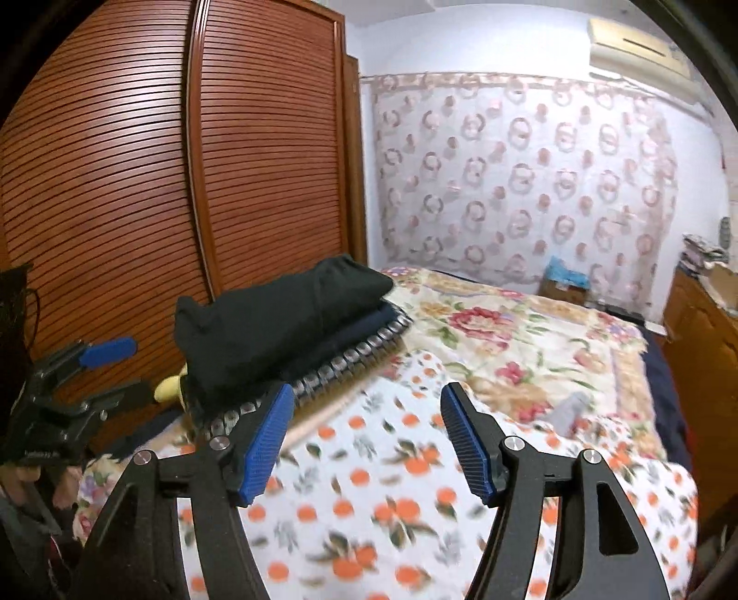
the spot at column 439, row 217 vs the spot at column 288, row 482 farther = the spot at column 439, row 217
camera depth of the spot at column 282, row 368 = 0.31 m
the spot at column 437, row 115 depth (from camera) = 1.53 m
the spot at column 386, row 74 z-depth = 1.55 m
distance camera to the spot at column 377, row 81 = 1.61 m
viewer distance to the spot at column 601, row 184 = 1.13 m
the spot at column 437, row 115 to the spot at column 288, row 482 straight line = 2.03 m
